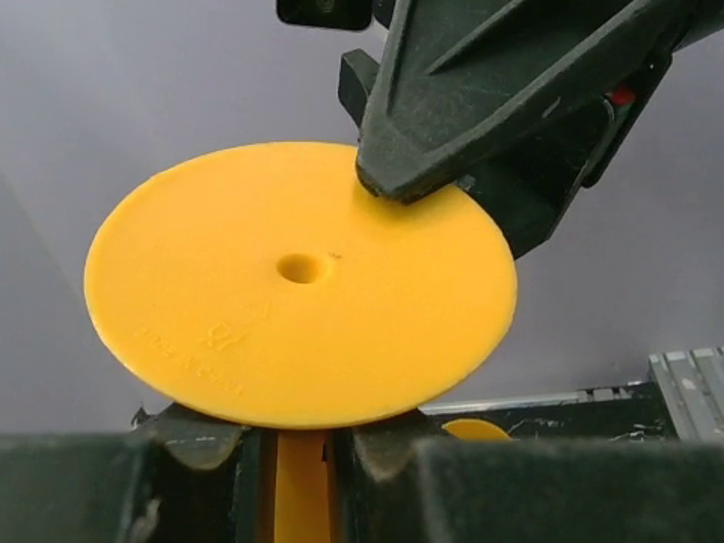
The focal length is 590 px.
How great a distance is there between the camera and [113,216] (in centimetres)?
10.3

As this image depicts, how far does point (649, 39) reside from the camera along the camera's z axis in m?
0.14

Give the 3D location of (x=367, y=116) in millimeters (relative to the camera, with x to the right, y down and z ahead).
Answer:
(1, -31, 120)

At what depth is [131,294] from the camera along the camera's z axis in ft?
0.30

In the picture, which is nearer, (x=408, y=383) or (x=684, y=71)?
(x=408, y=383)

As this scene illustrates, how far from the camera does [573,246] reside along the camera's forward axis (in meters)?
0.66

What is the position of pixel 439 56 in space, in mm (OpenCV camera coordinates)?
(17, -47, 131)

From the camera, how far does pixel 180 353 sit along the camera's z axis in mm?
86

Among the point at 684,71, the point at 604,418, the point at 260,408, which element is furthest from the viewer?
the point at 604,418

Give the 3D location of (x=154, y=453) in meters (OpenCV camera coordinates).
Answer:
(-0.014, 0.012, 0.038)

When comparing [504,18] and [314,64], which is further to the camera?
[314,64]

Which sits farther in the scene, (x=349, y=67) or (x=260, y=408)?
(x=349, y=67)

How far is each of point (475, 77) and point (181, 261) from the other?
74mm

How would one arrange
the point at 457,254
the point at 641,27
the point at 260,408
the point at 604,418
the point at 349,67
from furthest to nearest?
the point at 604,418 → the point at 349,67 → the point at 641,27 → the point at 457,254 → the point at 260,408

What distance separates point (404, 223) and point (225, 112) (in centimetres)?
53.9

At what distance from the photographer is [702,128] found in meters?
0.57

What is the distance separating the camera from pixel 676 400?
69.7cm

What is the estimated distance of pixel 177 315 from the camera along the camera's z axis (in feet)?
0.30

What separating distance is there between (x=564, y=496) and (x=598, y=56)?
0.388 ft

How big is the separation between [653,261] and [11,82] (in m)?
0.73

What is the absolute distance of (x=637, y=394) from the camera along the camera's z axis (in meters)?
0.72

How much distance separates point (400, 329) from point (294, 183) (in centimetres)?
4.0
